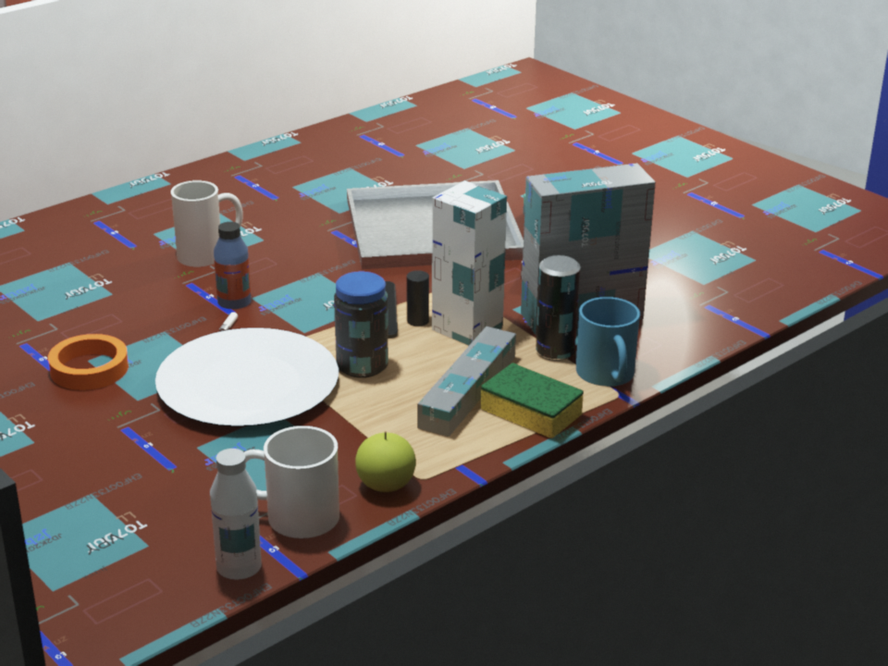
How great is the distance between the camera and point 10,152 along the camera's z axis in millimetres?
2339

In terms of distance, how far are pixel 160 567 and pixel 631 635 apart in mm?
514

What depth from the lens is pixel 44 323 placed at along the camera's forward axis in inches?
83.02

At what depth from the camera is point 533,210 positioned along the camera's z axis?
2027 millimetres

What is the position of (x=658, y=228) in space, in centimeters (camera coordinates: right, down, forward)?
(33.2, -16.3, 237.6)

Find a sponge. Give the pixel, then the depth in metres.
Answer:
(532,400), 1.884 metres

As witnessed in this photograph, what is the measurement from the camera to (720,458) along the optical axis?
162.3 centimetres

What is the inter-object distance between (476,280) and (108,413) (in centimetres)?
50.2

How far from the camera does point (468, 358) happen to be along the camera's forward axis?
6.444 feet

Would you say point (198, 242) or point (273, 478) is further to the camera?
point (198, 242)

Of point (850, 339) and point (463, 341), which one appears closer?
point (850, 339)

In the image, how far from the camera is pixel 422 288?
81.73 inches

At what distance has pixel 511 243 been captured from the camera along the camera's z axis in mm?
2320

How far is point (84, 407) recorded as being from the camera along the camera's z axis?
192.9 centimetres

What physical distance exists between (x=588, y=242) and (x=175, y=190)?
0.623 m

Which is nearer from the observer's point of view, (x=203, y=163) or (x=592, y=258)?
(x=592, y=258)

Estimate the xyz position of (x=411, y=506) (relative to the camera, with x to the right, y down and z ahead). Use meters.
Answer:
(-0.038, 0.199, 1.758)

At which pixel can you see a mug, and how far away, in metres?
(198, 220), 2.216 metres

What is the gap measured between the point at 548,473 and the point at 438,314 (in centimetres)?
123.6
